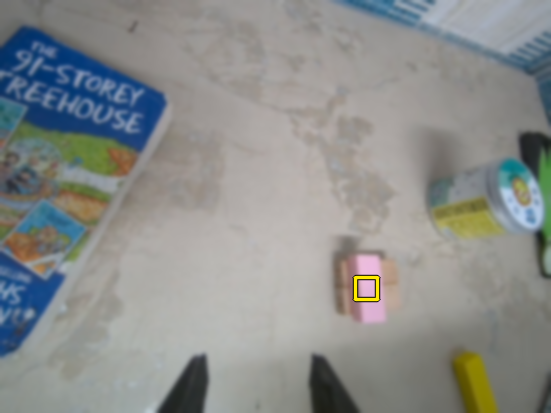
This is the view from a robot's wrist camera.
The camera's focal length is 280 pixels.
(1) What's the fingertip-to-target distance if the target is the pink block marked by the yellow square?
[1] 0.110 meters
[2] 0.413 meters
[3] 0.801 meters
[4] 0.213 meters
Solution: [4]
